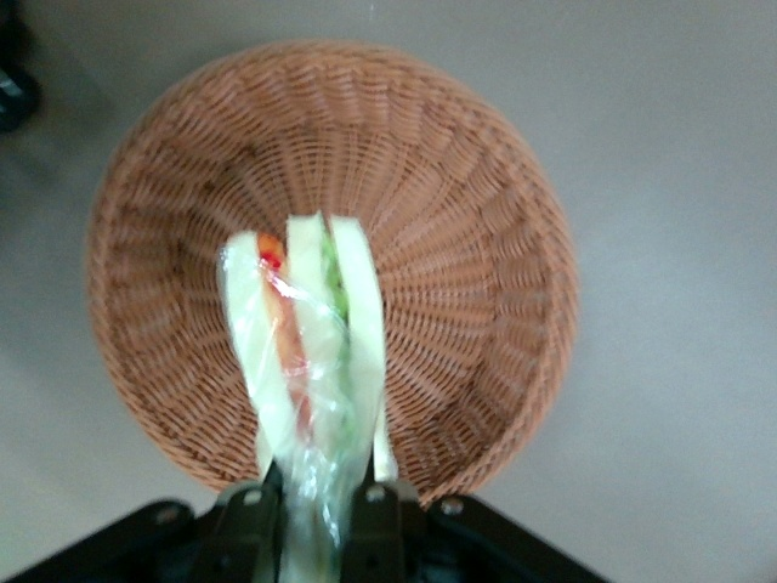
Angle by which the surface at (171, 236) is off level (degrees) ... 58
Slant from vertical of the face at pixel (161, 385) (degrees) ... 33
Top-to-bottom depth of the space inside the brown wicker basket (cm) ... 4.4
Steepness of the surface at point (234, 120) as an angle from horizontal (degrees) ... 60
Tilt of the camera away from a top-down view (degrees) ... 14
